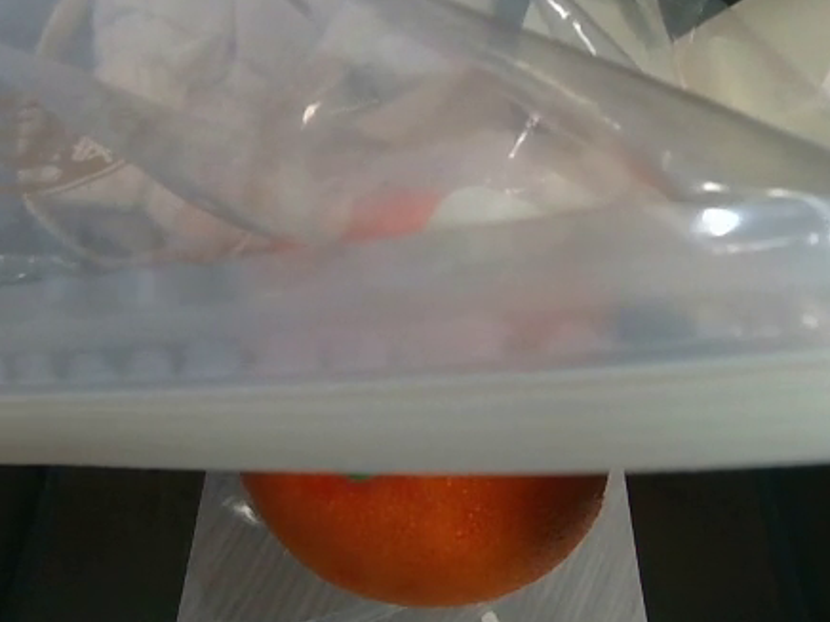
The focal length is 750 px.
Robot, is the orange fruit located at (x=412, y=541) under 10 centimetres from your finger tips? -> Yep.
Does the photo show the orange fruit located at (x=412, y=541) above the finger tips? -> Nope.
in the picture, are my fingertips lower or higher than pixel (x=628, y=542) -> Higher.
